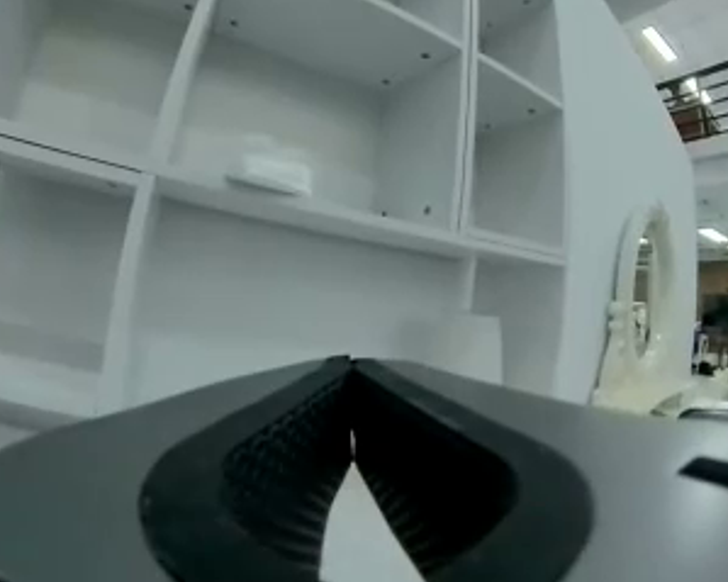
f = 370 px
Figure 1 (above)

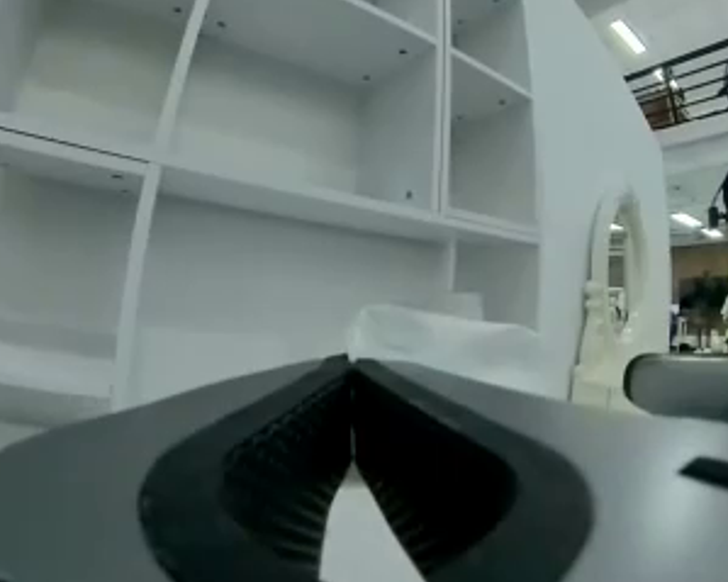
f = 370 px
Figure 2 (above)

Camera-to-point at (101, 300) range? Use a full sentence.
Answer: From the viewpoint of this photo, the point at (101, 300) is 0.537m away.
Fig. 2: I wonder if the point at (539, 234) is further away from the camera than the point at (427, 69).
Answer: Yes.
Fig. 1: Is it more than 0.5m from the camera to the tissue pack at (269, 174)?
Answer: No.
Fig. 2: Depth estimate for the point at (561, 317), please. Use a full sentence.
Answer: The point at (561, 317) is at a depth of 1.247m.
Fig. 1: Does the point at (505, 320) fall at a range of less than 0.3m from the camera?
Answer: No.
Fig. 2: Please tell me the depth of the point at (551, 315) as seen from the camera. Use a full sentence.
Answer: The point at (551, 315) has a depth from the camera of 1.206m.
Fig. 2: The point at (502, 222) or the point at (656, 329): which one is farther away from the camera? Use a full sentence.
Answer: Comparing the point at (656, 329) and the point at (502, 222), the more distant object is the point at (656, 329).
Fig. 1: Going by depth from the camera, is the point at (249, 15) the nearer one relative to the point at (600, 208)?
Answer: Yes.
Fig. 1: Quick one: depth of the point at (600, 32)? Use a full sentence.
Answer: Along the camera's viewing axis, the point at (600, 32) is 1.215m out.
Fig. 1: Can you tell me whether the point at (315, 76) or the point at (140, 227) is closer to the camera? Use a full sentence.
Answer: Measured from the camera, the closer of the point at (315, 76) and the point at (140, 227) is the point at (140, 227).
